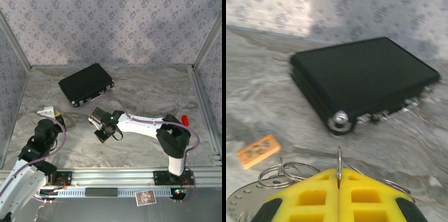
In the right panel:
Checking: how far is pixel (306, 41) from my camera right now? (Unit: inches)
21.7 inches.
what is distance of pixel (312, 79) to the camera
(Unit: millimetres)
336 millimetres.
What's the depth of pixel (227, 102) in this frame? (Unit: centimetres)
35.0 centimetres.
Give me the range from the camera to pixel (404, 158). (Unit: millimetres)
334 millimetres.
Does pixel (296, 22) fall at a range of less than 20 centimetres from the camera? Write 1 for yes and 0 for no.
0
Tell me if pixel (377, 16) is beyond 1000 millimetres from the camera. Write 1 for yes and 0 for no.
0
